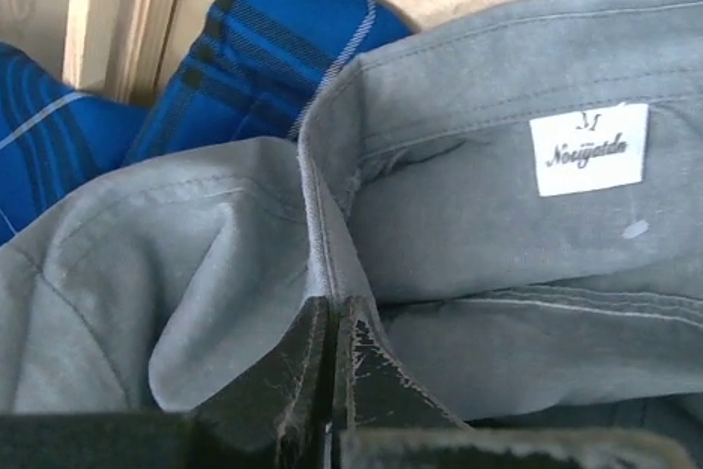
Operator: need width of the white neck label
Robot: approximately 1.1 in
